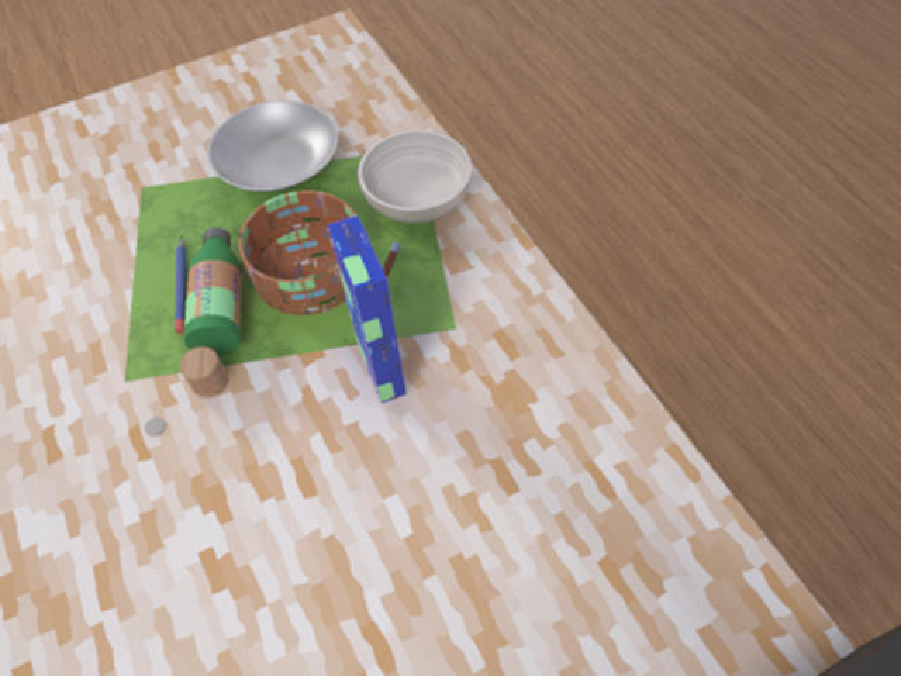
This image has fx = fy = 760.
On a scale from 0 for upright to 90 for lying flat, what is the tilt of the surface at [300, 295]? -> 1 degree
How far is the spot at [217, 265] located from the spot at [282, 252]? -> 3.6 inches
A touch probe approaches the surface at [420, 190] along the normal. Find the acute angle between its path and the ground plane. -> 90 degrees
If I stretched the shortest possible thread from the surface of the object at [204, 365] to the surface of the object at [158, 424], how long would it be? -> 1.5 inches
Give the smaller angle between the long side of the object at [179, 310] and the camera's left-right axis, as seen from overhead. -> 79 degrees
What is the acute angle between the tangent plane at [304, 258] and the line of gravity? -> 90 degrees
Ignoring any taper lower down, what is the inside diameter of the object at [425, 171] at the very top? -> 4.9 inches
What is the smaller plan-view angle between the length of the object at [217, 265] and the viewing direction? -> 5 degrees
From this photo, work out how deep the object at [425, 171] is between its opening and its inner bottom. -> 1.4 inches
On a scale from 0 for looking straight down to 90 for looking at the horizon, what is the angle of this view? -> 34 degrees
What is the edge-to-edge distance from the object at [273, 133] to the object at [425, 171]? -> 1.6 inches
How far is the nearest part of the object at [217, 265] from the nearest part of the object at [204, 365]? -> 0.5 inches
